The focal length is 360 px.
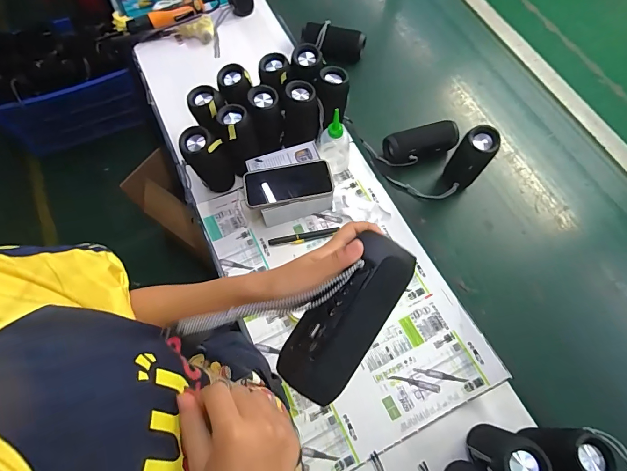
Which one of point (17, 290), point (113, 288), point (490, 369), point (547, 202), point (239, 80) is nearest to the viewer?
point (17, 290)

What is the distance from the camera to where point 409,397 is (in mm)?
603

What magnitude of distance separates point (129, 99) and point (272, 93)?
4.200 feet

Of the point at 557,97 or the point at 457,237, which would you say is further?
the point at 557,97

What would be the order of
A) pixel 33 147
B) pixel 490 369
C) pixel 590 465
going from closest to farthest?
pixel 590 465 < pixel 490 369 < pixel 33 147

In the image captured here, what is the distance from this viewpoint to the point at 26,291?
248 mm

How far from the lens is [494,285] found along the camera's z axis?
69.5cm

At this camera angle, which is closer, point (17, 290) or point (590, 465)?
point (17, 290)

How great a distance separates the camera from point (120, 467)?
220 millimetres

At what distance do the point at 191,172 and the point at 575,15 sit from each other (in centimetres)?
129.2

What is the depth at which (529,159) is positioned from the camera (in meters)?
0.806

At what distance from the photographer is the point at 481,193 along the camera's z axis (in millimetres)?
771

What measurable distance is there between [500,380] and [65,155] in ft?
6.413

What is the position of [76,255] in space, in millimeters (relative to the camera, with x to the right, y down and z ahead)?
(-226, 20, 347)

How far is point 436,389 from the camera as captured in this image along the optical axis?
60.4 cm

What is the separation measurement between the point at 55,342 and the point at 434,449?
0.570m

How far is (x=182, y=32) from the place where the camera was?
0.928 metres

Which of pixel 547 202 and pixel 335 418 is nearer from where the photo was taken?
pixel 335 418

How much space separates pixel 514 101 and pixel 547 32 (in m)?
0.298

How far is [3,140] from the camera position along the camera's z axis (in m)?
1.662

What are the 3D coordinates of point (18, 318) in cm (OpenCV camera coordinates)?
(-18.5, 5.2, 22.8)

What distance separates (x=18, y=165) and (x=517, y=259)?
6.794 feet

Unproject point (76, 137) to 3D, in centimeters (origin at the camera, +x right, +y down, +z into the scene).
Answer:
(-110.7, -45.8, 169.6)
